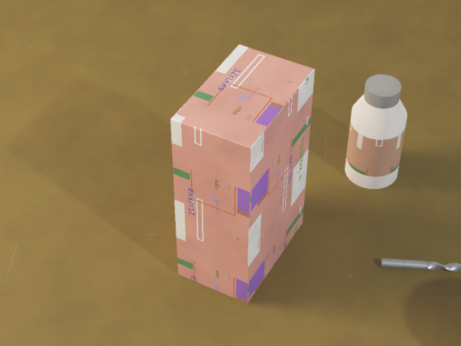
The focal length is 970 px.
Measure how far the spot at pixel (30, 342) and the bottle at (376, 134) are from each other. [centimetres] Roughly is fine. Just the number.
33
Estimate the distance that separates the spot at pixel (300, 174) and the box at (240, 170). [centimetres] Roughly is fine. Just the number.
11
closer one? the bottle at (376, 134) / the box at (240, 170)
box
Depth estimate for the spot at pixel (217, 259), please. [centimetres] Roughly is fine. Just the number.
75
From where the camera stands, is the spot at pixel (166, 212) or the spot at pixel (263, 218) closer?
spot at pixel (263, 218)
